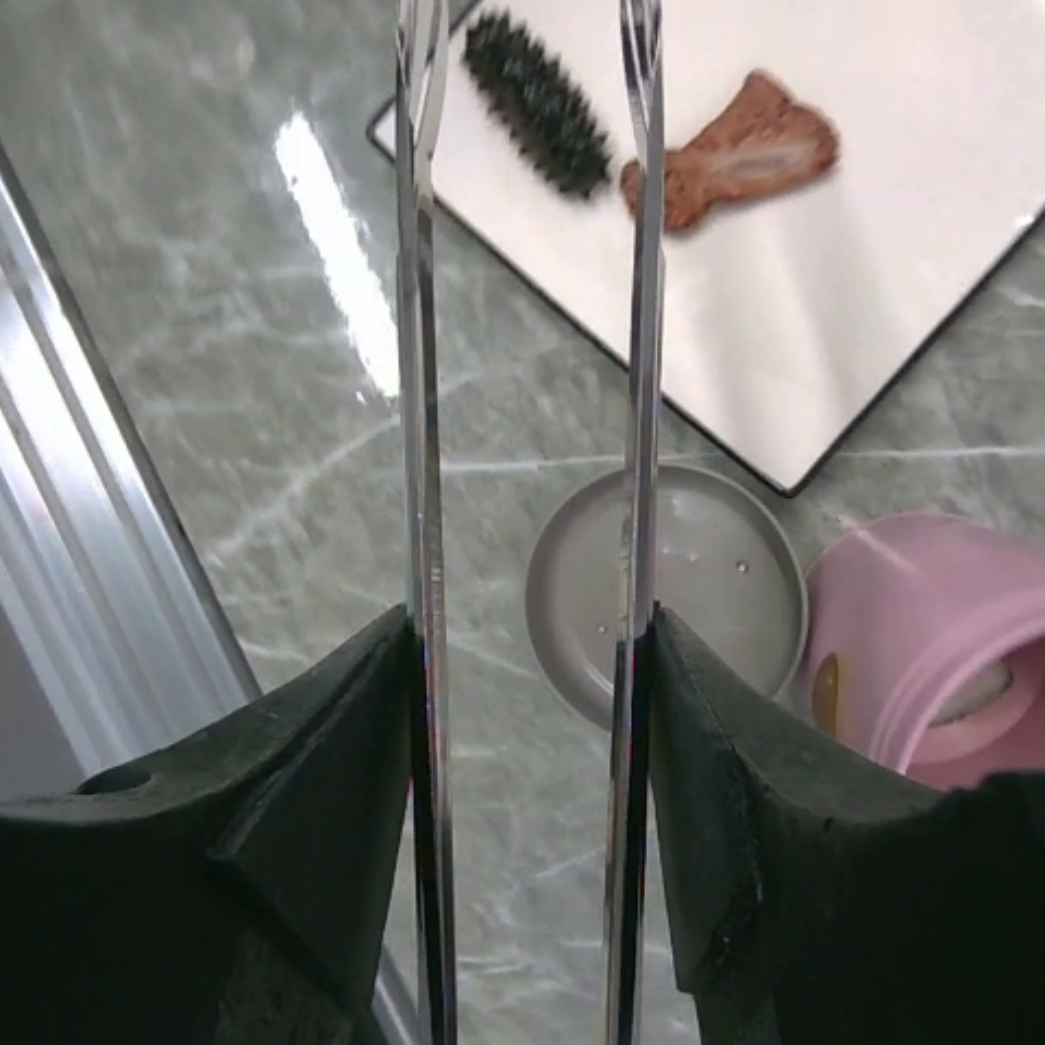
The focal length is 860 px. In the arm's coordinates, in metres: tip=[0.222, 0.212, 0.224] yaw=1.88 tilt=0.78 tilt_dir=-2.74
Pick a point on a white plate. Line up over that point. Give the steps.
White plate: at (893, 262)
Going straight down, the gripper lands at: (601, 514)
Gap right in the picture ≈ 0.111 m
Gap up in the picture ≈ 0.098 m
Picture right, in the arm's axes = (cos(yaw), sin(yaw)) = (cos(1.88), sin(1.88)) = (-0.304, 0.953)
Picture up, in the arm's axes = (-sin(yaw), cos(yaw)) = (-0.953, -0.304)
Move = gap right × picture right + gap up × picture up = 0.111 × (-0.304, 0.953) + 0.098 × (-0.953, -0.304) = (-0.127, 0.076) m
Goal = tip + move = (0.222, 0.212) + (-0.127, 0.076) = (0.095, 0.288) m
Distance to move = √((-0.127)² + 0.076²) = 0.148 m
Lined up to begin with (within 0.02 m)? 0.148 ≥ 0.02, so no
